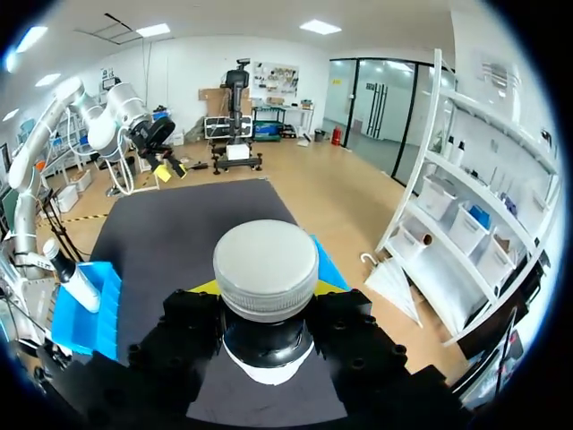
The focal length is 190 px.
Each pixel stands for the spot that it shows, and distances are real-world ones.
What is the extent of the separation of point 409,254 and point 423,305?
455mm

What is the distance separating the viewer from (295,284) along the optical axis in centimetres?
6.6

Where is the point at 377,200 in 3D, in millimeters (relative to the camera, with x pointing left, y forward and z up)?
(-1375, 2327, 134)

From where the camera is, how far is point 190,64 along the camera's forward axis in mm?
2748

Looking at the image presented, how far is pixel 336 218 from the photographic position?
1.948 m

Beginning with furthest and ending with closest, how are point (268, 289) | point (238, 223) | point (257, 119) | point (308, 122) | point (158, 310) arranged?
1. point (308, 122)
2. point (257, 119)
3. point (238, 223)
4. point (158, 310)
5. point (268, 289)

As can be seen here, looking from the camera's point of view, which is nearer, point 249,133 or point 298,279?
point 298,279

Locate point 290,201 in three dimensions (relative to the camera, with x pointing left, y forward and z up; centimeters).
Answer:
(-15.9, 213.9, 10.0)

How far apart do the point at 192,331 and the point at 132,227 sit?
0.615 meters

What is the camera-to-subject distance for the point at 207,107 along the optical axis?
11.219ft

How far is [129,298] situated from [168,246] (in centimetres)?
19.2

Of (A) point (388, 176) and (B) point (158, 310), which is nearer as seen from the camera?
(B) point (158, 310)

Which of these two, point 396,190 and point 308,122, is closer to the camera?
point 396,190

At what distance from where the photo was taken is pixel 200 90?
3122 millimetres

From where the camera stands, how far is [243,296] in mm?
65

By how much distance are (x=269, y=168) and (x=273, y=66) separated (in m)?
2.740

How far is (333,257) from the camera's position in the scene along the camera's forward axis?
1.504m

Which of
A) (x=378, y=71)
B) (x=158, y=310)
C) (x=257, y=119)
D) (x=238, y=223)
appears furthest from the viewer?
(x=257, y=119)

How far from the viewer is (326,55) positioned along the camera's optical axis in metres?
3.514

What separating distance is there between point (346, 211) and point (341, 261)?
2.462 ft

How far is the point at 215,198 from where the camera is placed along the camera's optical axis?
2.198 ft

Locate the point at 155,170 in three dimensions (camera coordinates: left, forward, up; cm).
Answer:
(27.0, 35.5, 8.8)

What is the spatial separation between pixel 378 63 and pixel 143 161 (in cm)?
464.0
